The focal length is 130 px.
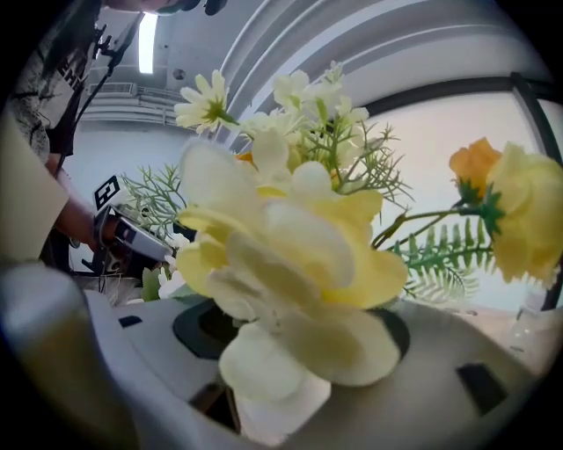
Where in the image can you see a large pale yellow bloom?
(290,237)

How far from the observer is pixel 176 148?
6.135ft

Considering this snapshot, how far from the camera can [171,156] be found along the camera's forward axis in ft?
6.052

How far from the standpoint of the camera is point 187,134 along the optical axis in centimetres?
195.3
